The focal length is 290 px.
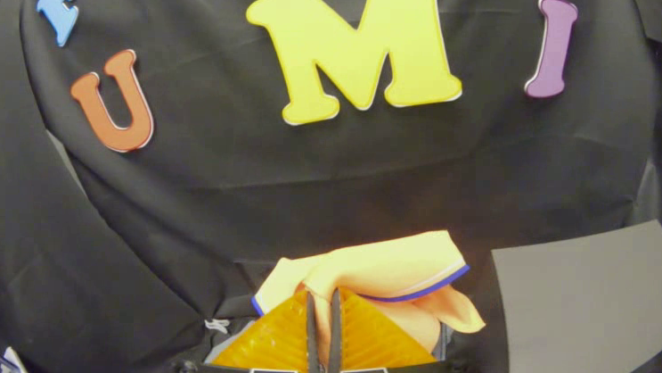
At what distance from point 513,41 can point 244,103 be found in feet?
1.925

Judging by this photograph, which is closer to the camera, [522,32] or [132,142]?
[522,32]

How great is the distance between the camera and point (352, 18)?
0.427m

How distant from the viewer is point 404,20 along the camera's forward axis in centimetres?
42.0

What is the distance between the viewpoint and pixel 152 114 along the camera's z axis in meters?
0.597

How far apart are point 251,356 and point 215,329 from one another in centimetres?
140.6

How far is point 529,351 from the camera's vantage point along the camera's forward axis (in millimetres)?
205

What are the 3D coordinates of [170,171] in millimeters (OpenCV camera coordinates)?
(-443, -43, 705)

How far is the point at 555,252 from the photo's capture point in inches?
11.76

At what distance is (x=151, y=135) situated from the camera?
0.637 m

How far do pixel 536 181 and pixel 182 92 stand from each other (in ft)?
3.061

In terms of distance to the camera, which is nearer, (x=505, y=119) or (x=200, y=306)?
(x=505, y=119)

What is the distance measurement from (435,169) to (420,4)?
0.413m

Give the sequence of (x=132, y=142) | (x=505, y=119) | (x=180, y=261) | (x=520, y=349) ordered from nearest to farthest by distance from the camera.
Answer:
1. (x=520, y=349)
2. (x=505, y=119)
3. (x=132, y=142)
4. (x=180, y=261)

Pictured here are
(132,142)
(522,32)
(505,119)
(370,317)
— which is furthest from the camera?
(132,142)

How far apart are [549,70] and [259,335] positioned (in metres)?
0.706

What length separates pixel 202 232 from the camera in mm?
853

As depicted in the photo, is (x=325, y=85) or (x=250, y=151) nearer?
(x=325, y=85)

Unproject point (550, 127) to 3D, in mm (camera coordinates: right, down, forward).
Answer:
(536, -158, 531)

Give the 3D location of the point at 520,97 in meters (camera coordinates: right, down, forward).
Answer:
(0.416, -0.216, 0.496)

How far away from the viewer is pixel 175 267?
0.982 metres

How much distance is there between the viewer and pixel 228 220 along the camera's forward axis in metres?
0.807

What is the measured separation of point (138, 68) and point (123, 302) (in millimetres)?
952
